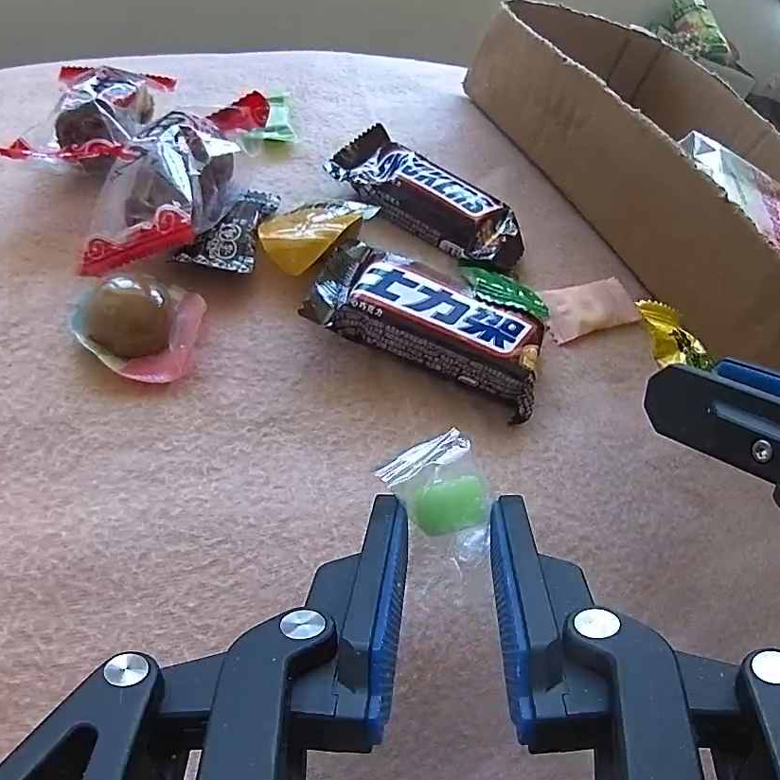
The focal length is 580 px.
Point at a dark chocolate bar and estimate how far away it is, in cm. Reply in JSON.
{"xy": [431, 202], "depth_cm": 21.2}
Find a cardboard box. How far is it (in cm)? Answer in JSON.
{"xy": [589, 95], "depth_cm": 23.1}
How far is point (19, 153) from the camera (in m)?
0.151
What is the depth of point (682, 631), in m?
0.148
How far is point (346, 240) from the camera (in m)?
0.188
